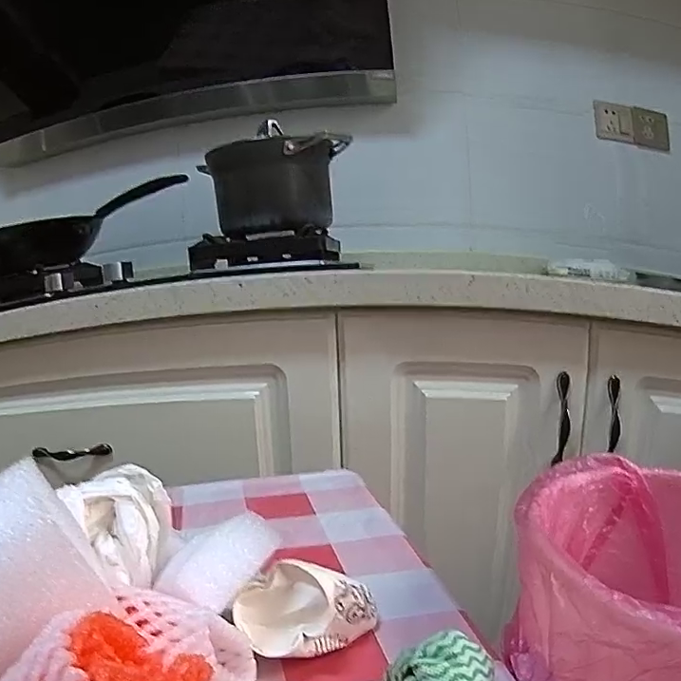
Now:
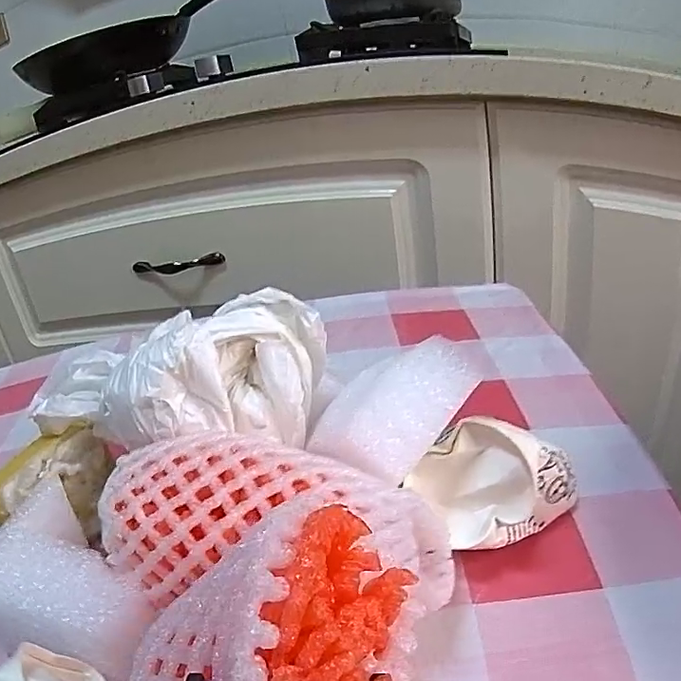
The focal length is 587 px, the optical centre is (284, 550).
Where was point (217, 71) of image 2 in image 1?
[119, 277]
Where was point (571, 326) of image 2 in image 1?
[409, 504]
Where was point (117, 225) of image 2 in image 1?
[22, 411]
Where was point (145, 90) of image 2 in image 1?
[58, 287]
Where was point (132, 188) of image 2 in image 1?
[38, 379]
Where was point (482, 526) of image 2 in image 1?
[293, 639]
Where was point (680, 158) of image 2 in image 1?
[501, 344]
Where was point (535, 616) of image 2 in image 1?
out of view
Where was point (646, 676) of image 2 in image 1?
out of view
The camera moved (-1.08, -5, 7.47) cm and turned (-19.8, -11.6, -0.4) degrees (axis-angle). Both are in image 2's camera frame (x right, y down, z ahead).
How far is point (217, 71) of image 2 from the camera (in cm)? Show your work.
Match in image 1: (119, 277)
Lens distortion: too large to triangulate
Depth by eye: about 51.4 cm
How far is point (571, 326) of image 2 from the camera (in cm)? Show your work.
Match in image 1: (409, 504)
Lens distortion: too large to triangulate
Depth by eye: about 53.4 cm
